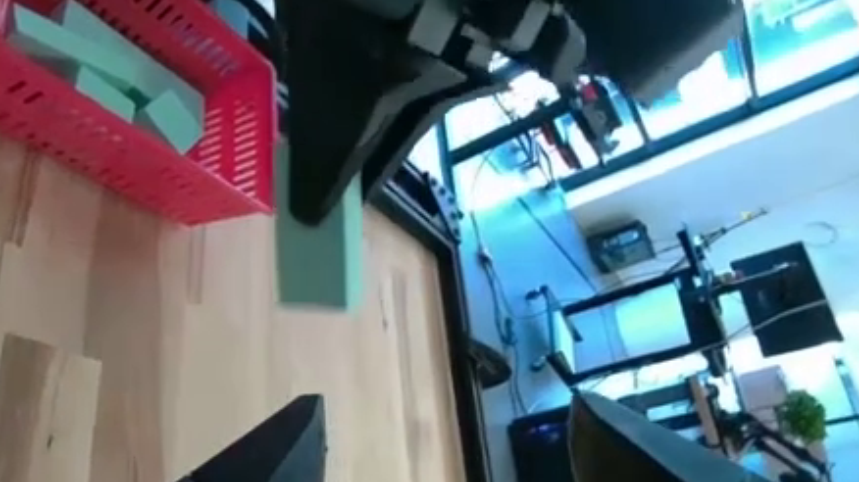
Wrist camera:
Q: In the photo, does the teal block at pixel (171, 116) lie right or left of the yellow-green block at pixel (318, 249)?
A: left
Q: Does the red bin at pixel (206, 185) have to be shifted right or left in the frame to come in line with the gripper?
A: right
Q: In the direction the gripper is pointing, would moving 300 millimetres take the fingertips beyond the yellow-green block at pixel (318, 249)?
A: yes
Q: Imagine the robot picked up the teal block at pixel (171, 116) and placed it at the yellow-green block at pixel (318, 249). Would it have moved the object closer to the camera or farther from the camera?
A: closer
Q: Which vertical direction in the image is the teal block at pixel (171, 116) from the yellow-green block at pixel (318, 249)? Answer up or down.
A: up
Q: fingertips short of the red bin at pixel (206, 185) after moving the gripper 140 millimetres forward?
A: yes
